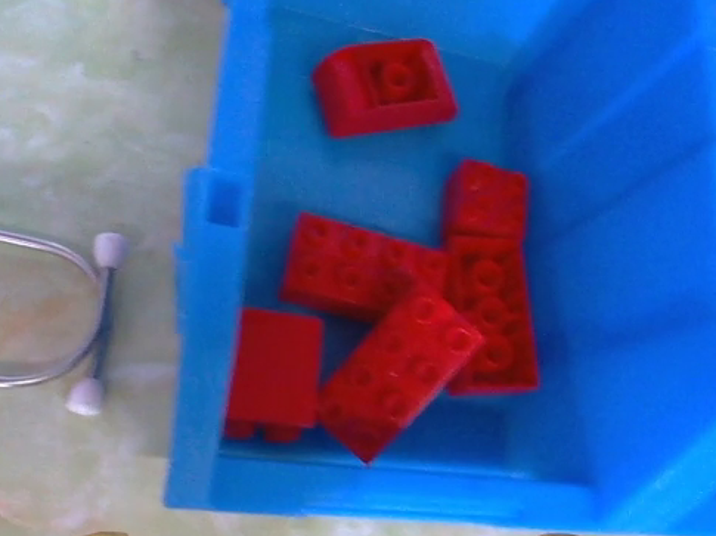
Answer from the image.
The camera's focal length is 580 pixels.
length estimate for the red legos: 6.2 centimetres.
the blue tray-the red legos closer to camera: The blue tray.
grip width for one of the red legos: 3.3 centimetres.
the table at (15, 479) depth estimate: 20.2 centimetres.
